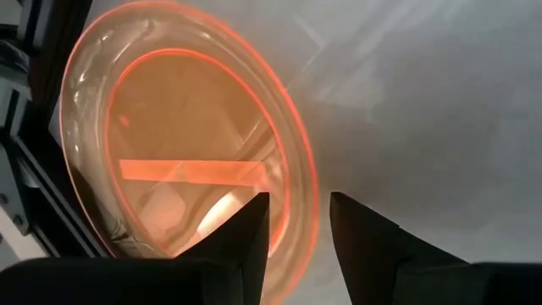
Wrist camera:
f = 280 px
How much distance separates the camera from the orange plate seen at [182, 127]? Reply in plain English.
Somewhere near 13.5 cm.
i need the depth for pixel [390, 138]
Reply in plain English.
Roughly 9.3 cm from the viewpoint.
Which is the far one, pixel [473, 88] or pixel [38, 171]? Reply in plain English.
I think pixel [38, 171].
Estimate the distance between the camera and pixel [199, 267]. Reply in plain English.
Approximately 3.4 cm.
Looking at this photo, what's the depth of pixel [480, 182]? Reply in plain English.
The camera is 8.5 cm from pixel [480, 182].
Determine whether pixel [108, 184] is located at a distance greater than 34 cm from the camera.
no
